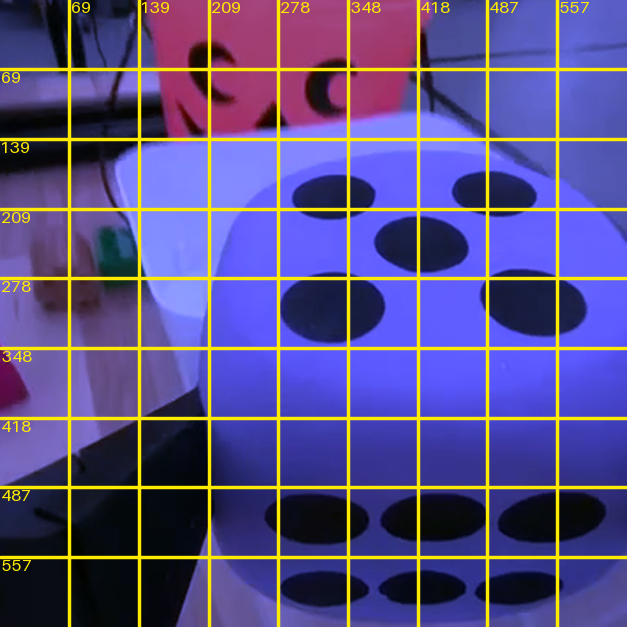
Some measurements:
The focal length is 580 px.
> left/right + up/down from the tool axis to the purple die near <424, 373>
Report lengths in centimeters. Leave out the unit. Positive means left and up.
+0.3, +1.9
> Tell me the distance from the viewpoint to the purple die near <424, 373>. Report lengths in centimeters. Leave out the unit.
8.1
